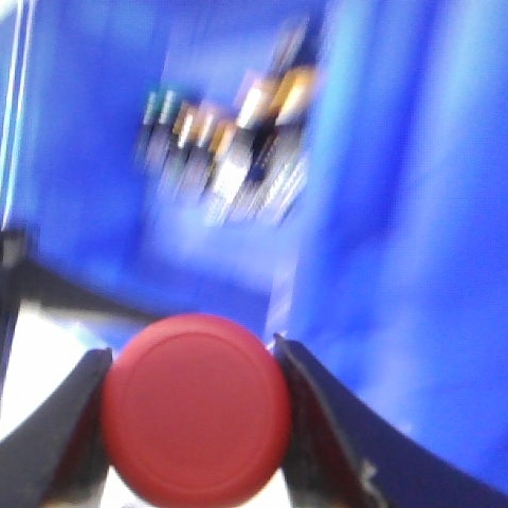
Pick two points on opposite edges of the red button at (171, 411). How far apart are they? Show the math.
Actual size: about 3.5 cm
Edge pixels: (102, 411), (289, 411)
Size in pixels = 289 - 102 = 187 px
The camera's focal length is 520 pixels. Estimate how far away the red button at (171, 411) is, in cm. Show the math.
Depth = focal length * actual size / size in pixels = 520 * 3.5 / 187 = 9.7 cm
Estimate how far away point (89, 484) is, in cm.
9.1
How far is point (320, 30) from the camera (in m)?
0.425
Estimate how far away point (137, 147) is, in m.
0.627
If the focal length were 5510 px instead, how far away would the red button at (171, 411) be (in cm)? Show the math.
Depth = focal length * actual size / size in pixels = 5510 * 3.5 / 187 = 103.1 cm
